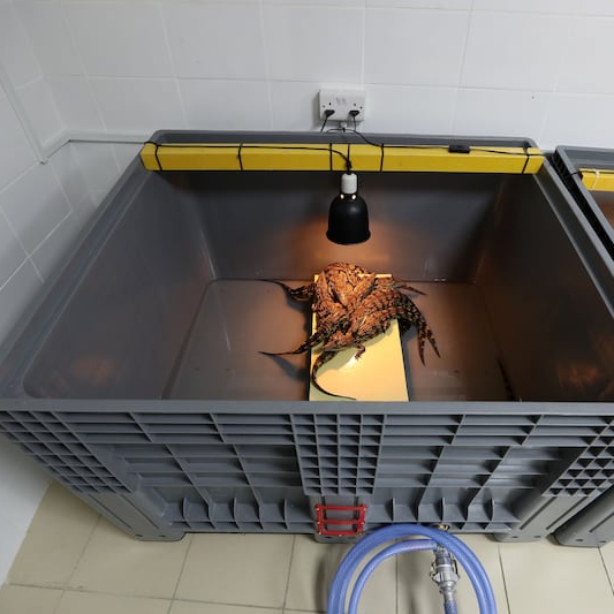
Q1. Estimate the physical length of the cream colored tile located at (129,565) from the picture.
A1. 0.24 metres

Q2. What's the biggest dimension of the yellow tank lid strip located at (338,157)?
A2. 0.98 metres

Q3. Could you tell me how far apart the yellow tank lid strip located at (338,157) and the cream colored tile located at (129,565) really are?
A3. 1.06 metres

